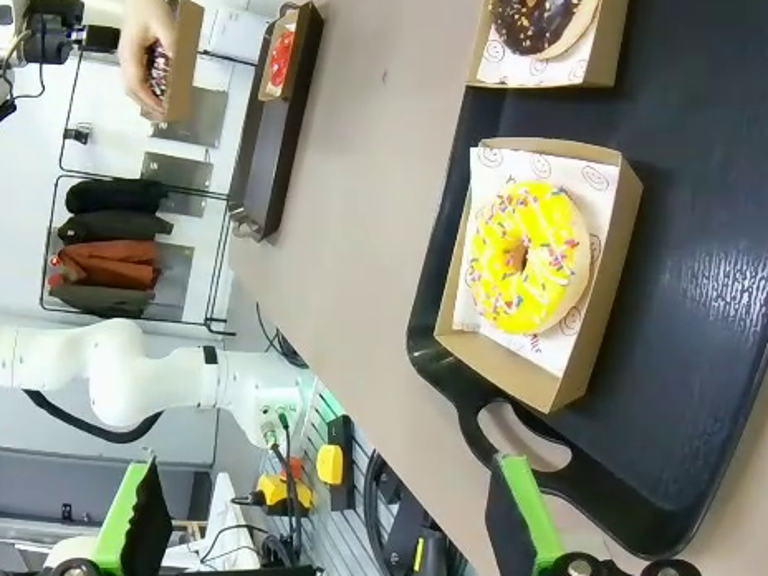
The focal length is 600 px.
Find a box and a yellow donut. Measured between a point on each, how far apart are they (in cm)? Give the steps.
Box: pixel (545, 391), depth ≈ 32.1 cm
Yellow donut: pixel (530, 267), depth ≈ 33.0 cm
Offset across the image ≈ 7.1 cm
Depth offset = 33.0 - 32.1 = 0.9 cm
Distance = √(offset across the image² + depth offset²) = √(7.1² + 0.9²) = 7.2 cm
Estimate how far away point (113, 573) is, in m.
0.11
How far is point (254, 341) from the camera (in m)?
3.95
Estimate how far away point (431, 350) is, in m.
0.46
